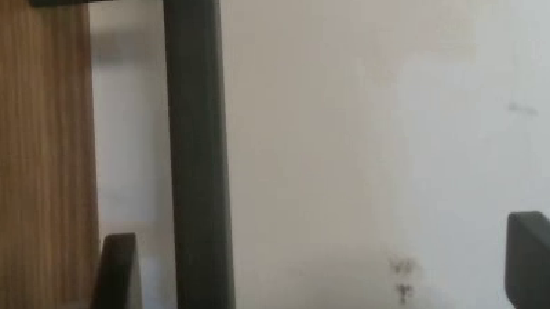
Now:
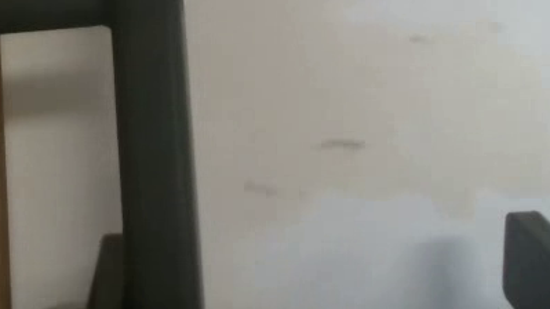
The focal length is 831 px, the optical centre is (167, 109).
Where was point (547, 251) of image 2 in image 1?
on the gripper
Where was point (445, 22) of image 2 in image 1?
out of view
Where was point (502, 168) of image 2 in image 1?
out of view
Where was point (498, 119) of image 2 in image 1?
out of view
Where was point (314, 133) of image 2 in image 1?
out of view
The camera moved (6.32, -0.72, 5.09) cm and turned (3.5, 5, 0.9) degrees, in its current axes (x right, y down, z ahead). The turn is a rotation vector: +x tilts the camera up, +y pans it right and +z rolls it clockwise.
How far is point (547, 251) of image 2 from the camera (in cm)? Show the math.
In image 1: it moves with the camera, so can't triangulate
Estimated depth ≈ 15.6 cm
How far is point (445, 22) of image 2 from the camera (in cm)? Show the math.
In image 1: out of view, so can't triangulate
Estimated depth ≈ 22.9 cm
